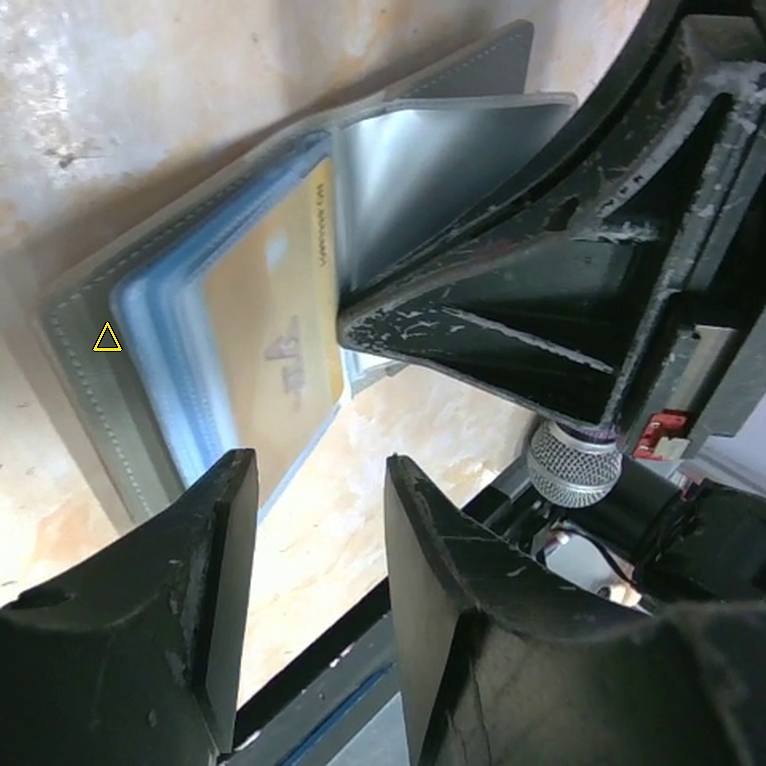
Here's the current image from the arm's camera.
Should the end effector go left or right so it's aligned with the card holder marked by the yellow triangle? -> left
